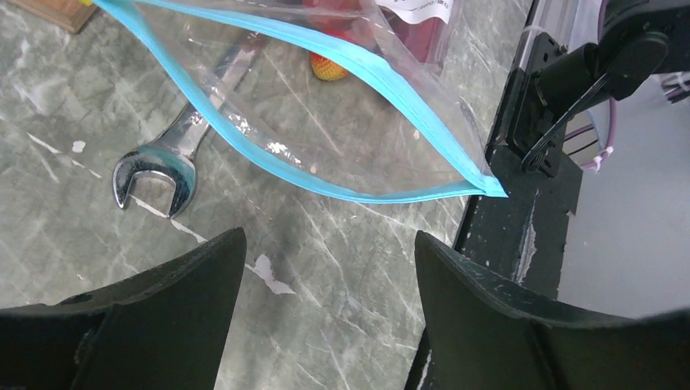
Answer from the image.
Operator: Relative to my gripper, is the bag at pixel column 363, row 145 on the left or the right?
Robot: Right
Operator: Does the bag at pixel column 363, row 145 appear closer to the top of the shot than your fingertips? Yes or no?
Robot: Yes
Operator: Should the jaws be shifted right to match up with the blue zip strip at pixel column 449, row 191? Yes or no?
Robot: Yes
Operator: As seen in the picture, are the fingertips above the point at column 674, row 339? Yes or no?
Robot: Yes
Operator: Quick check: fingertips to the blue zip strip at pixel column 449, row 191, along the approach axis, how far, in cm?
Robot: 4.7 centimeters
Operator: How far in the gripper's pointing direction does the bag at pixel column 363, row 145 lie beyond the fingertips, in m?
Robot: 0.130 meters
